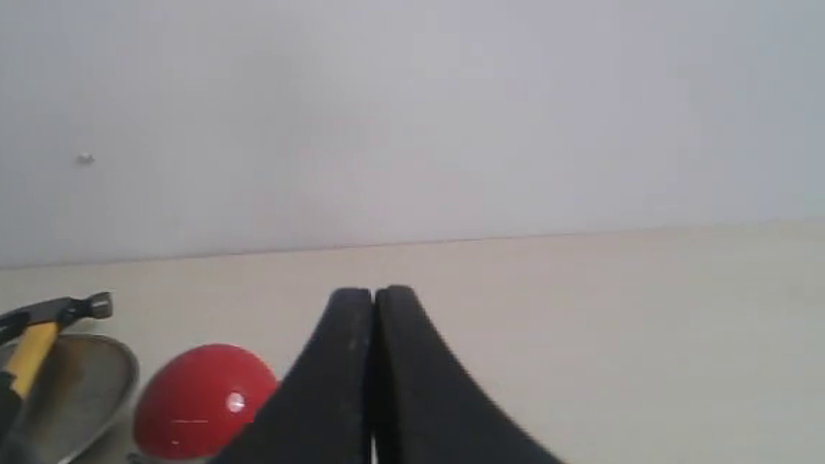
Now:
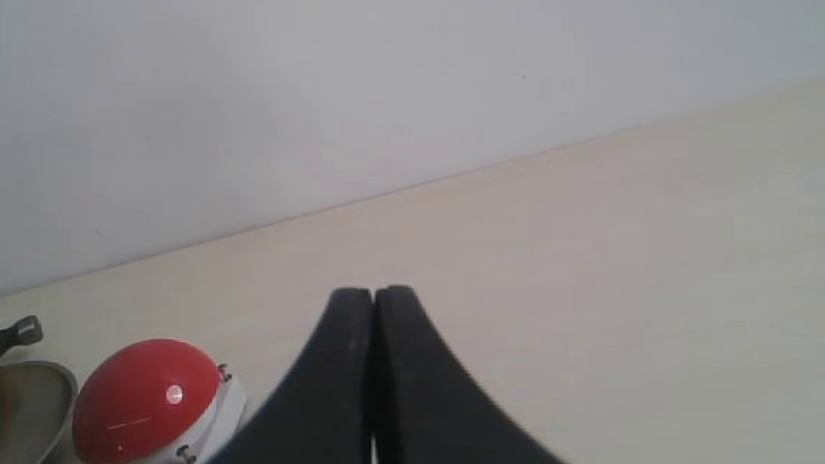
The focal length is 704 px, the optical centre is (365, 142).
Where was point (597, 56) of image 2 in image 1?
[703, 145]
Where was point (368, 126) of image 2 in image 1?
[455, 171]
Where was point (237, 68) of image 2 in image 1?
[339, 92]
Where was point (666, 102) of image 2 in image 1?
[768, 204]
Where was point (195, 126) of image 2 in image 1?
[288, 140]
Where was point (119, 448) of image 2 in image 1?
[176, 444]
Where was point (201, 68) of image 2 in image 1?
[305, 86]
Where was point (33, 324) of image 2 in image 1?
[107, 300]
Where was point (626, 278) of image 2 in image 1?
[701, 382]
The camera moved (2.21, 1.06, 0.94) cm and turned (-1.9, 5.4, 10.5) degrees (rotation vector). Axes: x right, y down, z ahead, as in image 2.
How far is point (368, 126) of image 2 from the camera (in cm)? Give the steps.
In image 1: (455, 171)
Lens distortion: small
Corrected for the turn = (455, 171) rotated by (1.9, -5.4, -10.5) degrees = (390, 137)
Parallax in x = 390 − 368 = 22 px
Pixels from centre = 390 − 365 = 25 px
Depth = (focal length × move right − pixels from centre × move ahead) ÷ parallax = (704 × 2.21 − 25 × 0.94) ÷ 22 = (1555.84 − 23.5) ÷ 22 = 1532.34 ÷ 22 = 69.7 cm
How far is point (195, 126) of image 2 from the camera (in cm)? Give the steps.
In image 1: (288, 140)
Lens distortion: small
Corrected for the turn = (288, 140) rotated by (1.9, -5.4, -10.5) degrees = (219, 137)
Parallax in x = 219 − 195 = 24 px
Pixels from centre = 219 − 365 = -146 px
Depth = (focal length × move right − pixels from centre × move ahead) ÷ parallax = (704 × 2.21 − (-146) × 0.94) ÷ 24 = (1555.84 − (-137.24)) ÷ 24 = 1693.08 ÷ 24 = 70.5 cm
